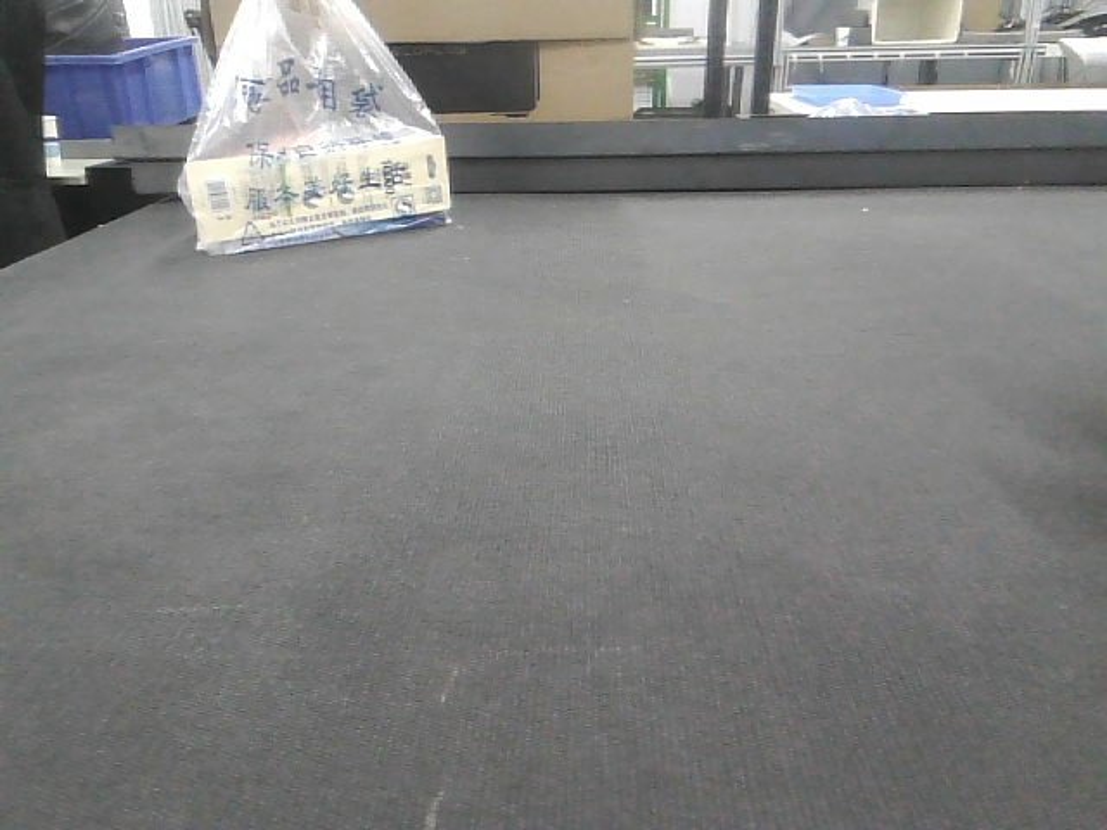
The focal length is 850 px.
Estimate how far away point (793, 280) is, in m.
0.660
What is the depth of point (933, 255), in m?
0.715
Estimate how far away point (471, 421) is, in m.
0.439
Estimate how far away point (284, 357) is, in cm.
52.8
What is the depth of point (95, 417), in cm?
45.5
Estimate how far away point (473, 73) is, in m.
0.989
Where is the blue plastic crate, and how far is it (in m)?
(149, 80), 1.760 m
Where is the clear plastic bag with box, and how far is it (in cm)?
(303, 144), 77.9 cm
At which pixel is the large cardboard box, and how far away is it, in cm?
(585, 49), 97.6 cm
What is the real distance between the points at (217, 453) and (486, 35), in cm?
71.7
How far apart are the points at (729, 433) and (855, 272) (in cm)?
32.7
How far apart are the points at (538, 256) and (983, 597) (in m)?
0.518
